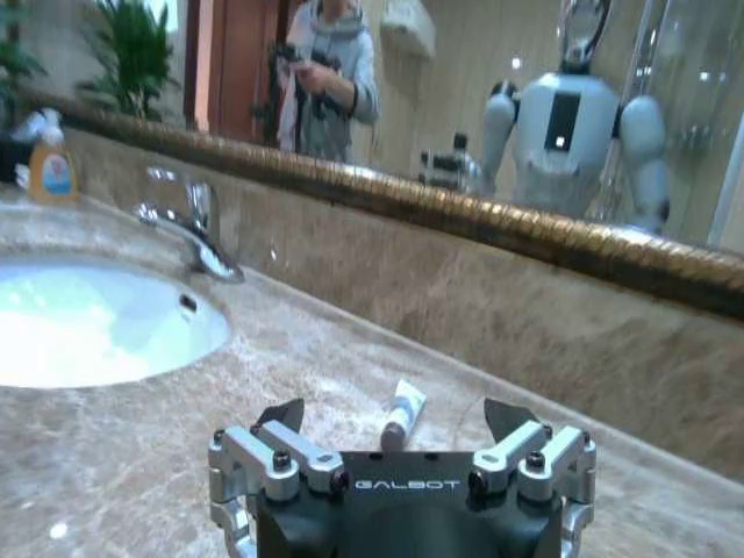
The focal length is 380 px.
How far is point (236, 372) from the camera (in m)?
0.412
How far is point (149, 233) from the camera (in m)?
0.841
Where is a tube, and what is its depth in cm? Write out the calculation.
Location: (409, 400)
Endpoints: (388, 414), (416, 423)
Apparent span = sqrt((416 - 388)^2 + (423 - 414)^2) = 29 px
Physical span: about 2.9 cm
Distance from the camera = focal length * physical span / apparent span = 380 * 2.9 / 29 = 38.0 cm
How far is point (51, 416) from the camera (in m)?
0.304
